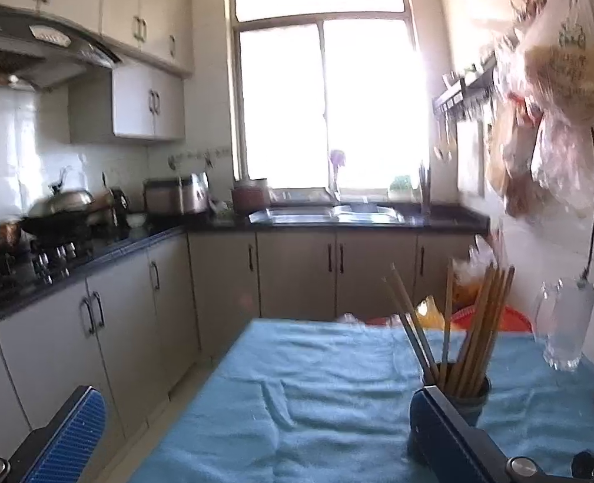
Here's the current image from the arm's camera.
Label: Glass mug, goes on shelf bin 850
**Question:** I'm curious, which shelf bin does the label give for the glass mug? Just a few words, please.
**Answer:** Shelf bin 850

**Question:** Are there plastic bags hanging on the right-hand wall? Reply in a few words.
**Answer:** Yes, there are.

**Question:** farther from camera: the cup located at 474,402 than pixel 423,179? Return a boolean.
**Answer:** False

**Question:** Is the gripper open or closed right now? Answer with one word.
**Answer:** Open

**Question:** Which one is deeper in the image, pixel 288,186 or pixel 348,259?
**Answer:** Pixel 288,186

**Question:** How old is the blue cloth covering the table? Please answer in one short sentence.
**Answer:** I can't tell the cloth's age from the photo.

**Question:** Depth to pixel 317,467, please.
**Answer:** 0.34 m

